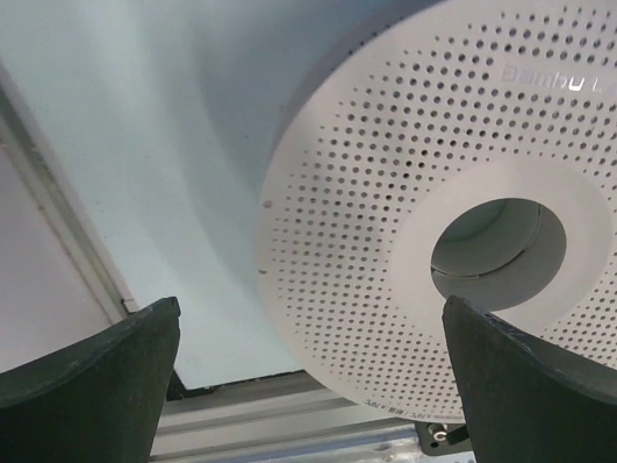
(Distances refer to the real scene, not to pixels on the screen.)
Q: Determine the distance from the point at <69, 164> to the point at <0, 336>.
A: 0.093 m
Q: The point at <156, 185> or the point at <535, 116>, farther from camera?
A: the point at <156, 185>
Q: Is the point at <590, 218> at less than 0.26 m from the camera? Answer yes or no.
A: yes
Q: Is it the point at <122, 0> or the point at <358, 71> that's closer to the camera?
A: the point at <358, 71>
